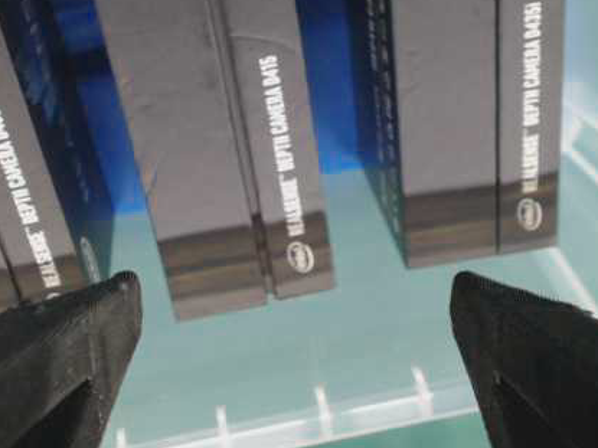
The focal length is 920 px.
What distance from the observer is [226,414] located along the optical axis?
0.907 ft

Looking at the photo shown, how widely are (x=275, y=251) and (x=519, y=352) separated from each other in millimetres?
175

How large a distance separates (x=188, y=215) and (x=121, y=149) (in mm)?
92

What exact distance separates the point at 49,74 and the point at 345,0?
0.385 feet

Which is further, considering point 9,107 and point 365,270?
point 365,270

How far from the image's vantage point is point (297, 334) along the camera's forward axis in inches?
12.13

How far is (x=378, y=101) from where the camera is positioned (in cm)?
31.2

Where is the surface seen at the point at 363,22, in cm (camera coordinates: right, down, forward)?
(2.2, -6.8, 31.7)

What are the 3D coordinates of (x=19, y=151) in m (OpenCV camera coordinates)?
(-0.082, -0.021, 0.272)

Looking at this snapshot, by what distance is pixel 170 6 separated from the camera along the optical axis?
258 mm

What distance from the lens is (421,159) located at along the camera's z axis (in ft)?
0.958

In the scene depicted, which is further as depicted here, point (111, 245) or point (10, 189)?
point (111, 245)

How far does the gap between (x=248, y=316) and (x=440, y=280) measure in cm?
6.8

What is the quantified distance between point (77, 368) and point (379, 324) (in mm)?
180

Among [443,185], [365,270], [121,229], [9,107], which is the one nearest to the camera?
[9,107]

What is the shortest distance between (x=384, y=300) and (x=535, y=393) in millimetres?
197

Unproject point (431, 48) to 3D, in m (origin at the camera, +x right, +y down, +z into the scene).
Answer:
(0.039, -0.052, 0.276)

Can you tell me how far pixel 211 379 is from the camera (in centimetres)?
29.3

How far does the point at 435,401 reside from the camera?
10.83 inches

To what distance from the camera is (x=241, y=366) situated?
0.975 ft

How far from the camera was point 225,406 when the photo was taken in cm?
27.9

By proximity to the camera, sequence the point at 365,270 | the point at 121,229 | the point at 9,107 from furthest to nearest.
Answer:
the point at 121,229, the point at 365,270, the point at 9,107
